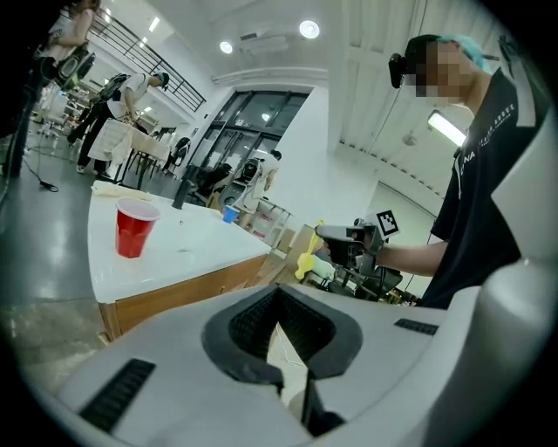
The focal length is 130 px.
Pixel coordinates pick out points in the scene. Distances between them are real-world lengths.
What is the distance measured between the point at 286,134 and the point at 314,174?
1.31 metres

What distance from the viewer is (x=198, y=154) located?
4285mm

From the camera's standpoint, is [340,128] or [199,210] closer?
[199,210]

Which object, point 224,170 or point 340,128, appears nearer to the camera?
point 340,128

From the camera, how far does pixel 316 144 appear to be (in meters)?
2.73

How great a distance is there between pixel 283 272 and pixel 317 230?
2052mm

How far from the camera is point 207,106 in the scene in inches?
161.06

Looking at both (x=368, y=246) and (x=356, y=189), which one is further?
(x=356, y=189)

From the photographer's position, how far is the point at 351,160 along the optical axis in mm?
2480

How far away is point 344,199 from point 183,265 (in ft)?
9.15

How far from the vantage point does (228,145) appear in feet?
12.40

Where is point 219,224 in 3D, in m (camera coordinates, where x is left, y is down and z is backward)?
(0.271, 0.024, -0.584)

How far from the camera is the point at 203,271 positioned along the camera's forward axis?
25.7 centimetres

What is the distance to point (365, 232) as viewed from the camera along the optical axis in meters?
0.26

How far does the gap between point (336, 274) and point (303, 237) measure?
934mm

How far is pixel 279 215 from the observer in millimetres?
2275

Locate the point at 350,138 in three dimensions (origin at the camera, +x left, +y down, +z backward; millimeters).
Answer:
(-1461, -1638, -2205)

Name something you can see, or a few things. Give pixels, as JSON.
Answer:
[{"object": "red cup", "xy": [136, 226]}]
